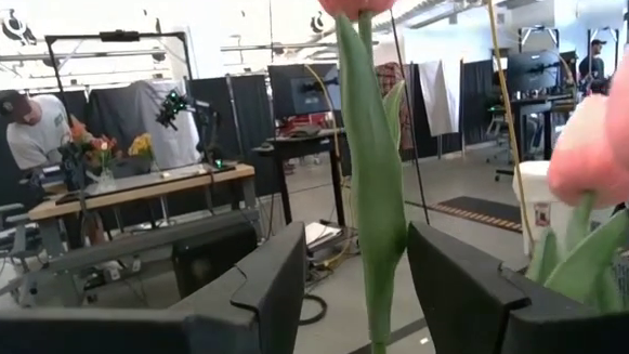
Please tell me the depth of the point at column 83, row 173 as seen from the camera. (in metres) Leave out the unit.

2.374

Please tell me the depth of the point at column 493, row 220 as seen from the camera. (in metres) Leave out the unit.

2.941

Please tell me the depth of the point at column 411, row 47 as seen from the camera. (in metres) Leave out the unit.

5.348

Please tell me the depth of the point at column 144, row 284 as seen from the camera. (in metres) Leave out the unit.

2.667

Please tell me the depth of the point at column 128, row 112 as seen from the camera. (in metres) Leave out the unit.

3.243

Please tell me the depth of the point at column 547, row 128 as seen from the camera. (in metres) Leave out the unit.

3.752

